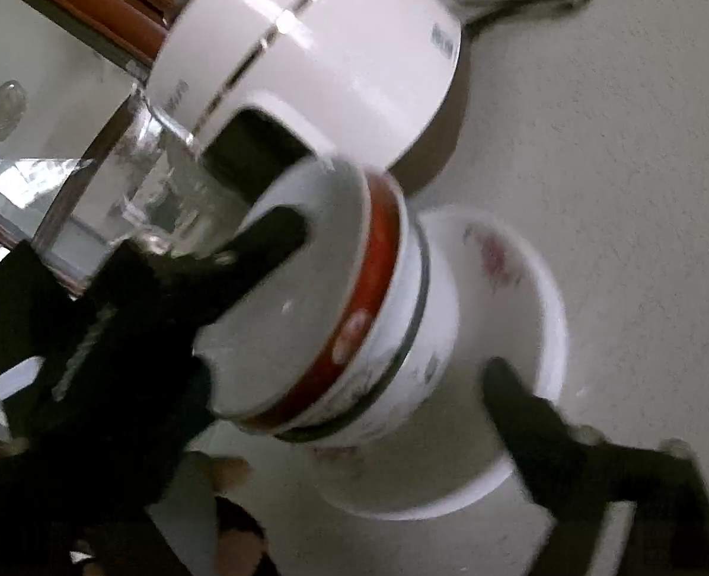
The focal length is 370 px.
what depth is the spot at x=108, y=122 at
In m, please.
~0.40 m
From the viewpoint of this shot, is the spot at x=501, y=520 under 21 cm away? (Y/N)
Y
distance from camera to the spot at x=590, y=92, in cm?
~18 cm
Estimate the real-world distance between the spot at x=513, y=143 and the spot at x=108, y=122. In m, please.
~0.51 m
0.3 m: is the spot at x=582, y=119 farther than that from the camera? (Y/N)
N
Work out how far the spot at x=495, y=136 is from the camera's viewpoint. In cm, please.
~23 cm
